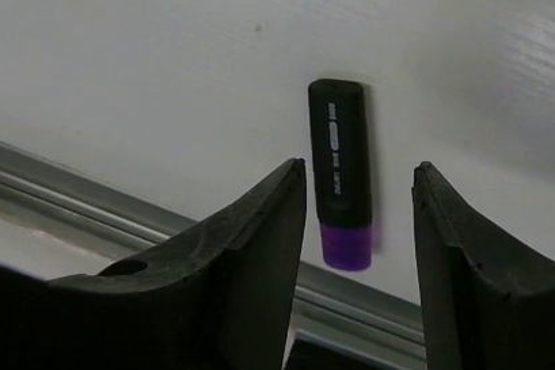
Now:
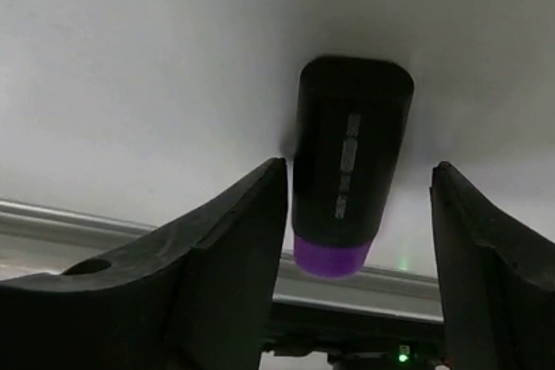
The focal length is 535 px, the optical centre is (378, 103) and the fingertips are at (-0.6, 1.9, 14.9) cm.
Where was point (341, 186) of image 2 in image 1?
[334, 163]
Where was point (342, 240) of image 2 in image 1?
[345, 217]
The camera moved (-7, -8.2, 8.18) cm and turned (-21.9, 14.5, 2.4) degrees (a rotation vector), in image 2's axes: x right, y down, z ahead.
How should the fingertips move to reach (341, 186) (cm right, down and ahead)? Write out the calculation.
Same point in image 1: (334, 163)
Lens distortion: small
Without the rotation = (334, 163) rotated by (21.9, -14.5, -2.4) degrees = (185, -44)
Disparity in y = -44 - 186 = -230 px
Pixels from centre = -44 - 103 = -147 px
Depth = (focal length · move down - pixels from centre · move ahead) / disparity = (535 · (-8.2) - (-147) · 8.18) / (-230) = (-4387 - (-1202.46)) / (-230) = -3184.54 / (-230) = 13.8 cm
Right of the camera = (x - centre x) · depth / focal length = (341 - 378) · 13.8 / 535 = -1.0 cm
Down from the camera = (y - centre y) · depth / focal length = (186 - 103) · 13.8 / 535 = 2.1 cm
Offset = (right, down, depth) - fingertips = (-1.0, 2.1, 13.8) - (-0.6, 1.9, 14.9) = (-0.4, 0.2, -1.1) cm
Would the fingertips close on that exact spot? yes
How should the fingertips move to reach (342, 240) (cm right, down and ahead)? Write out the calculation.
Same point in image 1: (345, 217)
Lens distortion: small
Without the rotation = (345, 217) rotated by (21.9, -14.5, -2.4) degrees = (204, 14)
Disparity in y = 14 - 240 = -226 px
Pixels from centre = 14 - 103 = -89 px
Depth = (focal length · move down - pixels from centre · move ahead) / disparity = (535 · (-8.2) - (-89) · 8.18) / (-226) = (-4387 - (-728.02)) / (-226) = -3658.98 / (-226) = 16.2 cm
Right of the camera = (x - centre x) · depth / focal length = (342 - 378) · 16.2 / 535 = -1.1 cm
Down from the camera = (y - centre y) · depth / focal length = (240 - 103) · 16.2 / 535 = 4.1 cm
Offset = (right, down, depth) - fingertips = (-1.1, 4.1, 16.2) - (-0.6, 1.9, 14.9) = (-0.5, 2.2, 1.3) cm
Would the fingertips close on that exact spot? no
